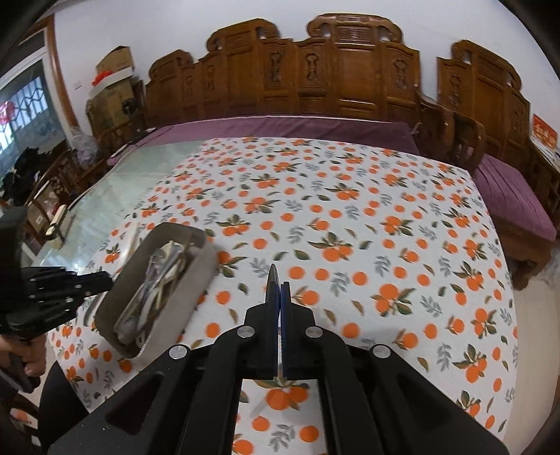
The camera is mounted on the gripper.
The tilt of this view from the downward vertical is 44°.
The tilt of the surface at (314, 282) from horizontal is 0°.
